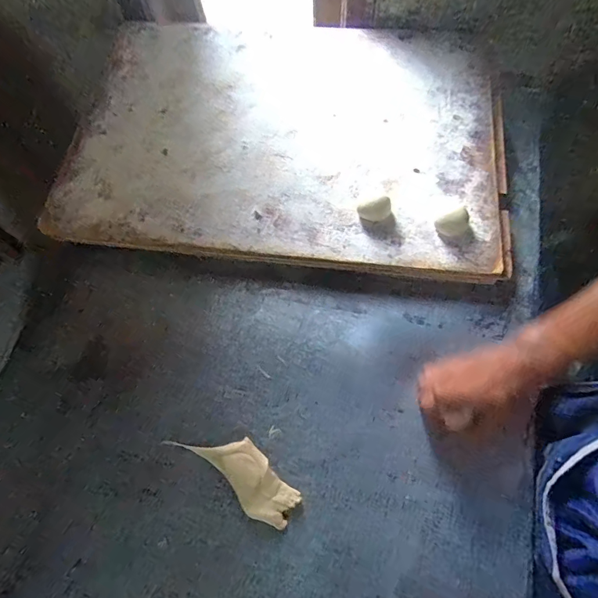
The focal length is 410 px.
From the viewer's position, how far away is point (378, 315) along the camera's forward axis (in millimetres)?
510

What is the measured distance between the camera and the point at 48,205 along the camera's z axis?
0.582 m

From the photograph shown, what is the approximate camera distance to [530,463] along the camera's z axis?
1.405 ft

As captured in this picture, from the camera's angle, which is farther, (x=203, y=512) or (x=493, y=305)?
(x=493, y=305)

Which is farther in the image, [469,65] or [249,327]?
[469,65]

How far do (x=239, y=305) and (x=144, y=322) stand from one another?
0.419 ft

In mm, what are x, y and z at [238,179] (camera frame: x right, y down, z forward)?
(-85, -167, 572)

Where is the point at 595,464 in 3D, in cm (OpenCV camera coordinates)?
(27.4, 15.3, 37.8)

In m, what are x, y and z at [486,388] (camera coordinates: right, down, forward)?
(0.191, 0.091, 0.416)

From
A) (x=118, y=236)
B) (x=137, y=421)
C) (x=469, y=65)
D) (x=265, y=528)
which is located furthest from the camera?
(x=469, y=65)

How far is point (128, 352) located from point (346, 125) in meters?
0.437

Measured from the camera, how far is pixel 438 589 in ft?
1.317

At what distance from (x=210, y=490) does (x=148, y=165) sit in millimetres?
448

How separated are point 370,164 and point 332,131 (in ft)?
0.261

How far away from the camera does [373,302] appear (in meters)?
0.517

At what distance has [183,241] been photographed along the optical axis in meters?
0.536

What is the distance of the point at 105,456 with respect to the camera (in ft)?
1.518

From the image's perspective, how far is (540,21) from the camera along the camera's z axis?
2.209 feet

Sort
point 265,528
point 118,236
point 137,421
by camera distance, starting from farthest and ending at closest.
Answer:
point 118,236 > point 137,421 > point 265,528

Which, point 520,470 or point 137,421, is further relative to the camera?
point 137,421

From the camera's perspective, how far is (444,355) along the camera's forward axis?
0.487 m

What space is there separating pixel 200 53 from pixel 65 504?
0.692m

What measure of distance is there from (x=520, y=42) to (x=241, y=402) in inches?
31.02
